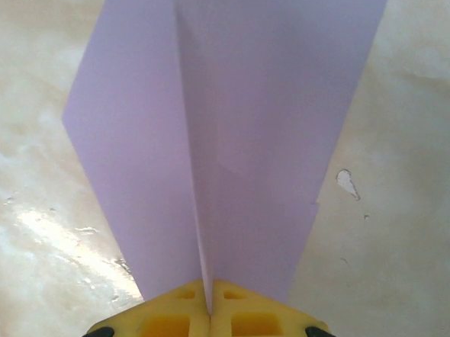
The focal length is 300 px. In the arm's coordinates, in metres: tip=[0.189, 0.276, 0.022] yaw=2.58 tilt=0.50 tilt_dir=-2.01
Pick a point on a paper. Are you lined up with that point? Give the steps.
Paper: pixel (208, 104)
Spot straight below the gripper: (210, 282)
Gap right in the picture: about -0.001 m
Gap up in the picture: about 0.065 m
Picture right, in the arm's axes = (cos(yaw), sin(yaw)) = (cos(2.58), sin(2.58)) = (-0.846, 0.533)
Picture up, in the arm's axes = (-sin(yaw), cos(yaw)) = (-0.533, -0.846)
Move = gap right * picture right + gap up * picture up = -0.001 * (-0.846, 0.533) + 0.065 * (-0.533, -0.846) = (-0.034, -0.056) m
Goal = tip + move = (0.189, 0.276) + (-0.034, -0.056) = (0.155, 0.220) m
Length of the move = sqrt((-0.034)^2 + (-0.056)^2) = 0.066 m
Lined up (within 0.02 m)? 0.066 >= 0.02, so no
